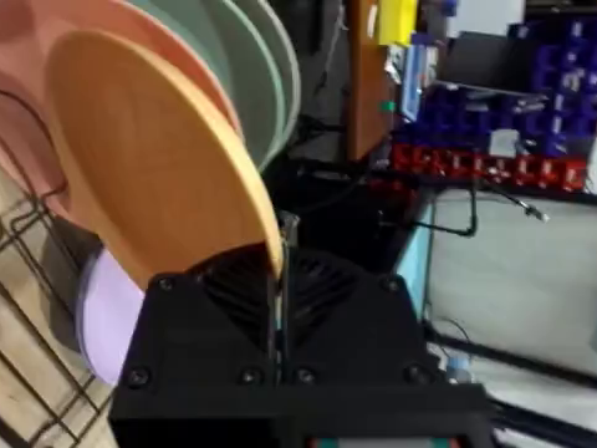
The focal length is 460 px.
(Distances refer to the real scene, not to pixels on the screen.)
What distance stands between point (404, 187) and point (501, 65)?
31.31 inches

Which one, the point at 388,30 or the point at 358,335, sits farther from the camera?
the point at 388,30

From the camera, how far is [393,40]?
1.381 meters

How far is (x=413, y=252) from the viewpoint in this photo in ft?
6.974

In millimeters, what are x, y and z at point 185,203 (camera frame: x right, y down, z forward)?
(-56, -10, 225)

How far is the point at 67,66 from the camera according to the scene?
203mm

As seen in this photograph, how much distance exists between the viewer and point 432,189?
7.831ft

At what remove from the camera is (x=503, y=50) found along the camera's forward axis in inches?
99.08

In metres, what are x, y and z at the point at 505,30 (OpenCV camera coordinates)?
(1.364, -1.281, 3.069)

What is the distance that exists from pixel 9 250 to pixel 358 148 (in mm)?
1196

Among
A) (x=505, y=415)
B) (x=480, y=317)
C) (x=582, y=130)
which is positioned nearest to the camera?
(x=505, y=415)

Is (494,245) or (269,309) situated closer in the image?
(269,309)

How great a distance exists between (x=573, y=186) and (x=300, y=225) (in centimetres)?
235.0

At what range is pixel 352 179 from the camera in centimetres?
280.9

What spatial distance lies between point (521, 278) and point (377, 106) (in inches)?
59.23

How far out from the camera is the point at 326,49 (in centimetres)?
309.0

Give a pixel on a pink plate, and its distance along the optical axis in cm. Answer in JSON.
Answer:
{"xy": [0, 67], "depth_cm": 25.7}

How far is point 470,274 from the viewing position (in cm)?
262.8
